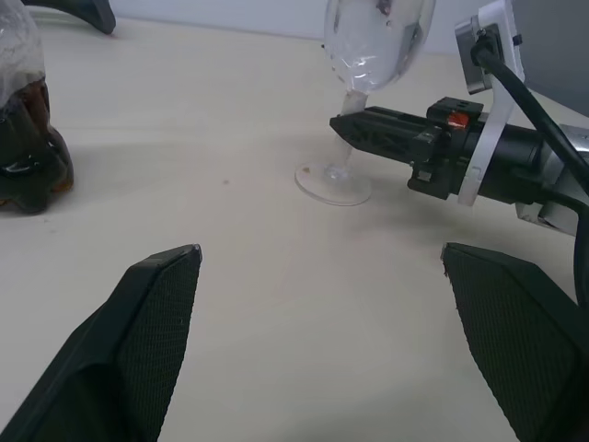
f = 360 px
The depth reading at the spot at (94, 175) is 25.9 centimeters.
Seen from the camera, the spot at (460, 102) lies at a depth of 23.9 centimeters.
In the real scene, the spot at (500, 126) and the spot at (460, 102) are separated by 4.1 centimeters, point to point.
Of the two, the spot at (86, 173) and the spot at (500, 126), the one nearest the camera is the spot at (500, 126).
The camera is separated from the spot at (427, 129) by 23.1 centimeters.
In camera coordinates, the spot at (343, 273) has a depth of 23.4 centimeters.
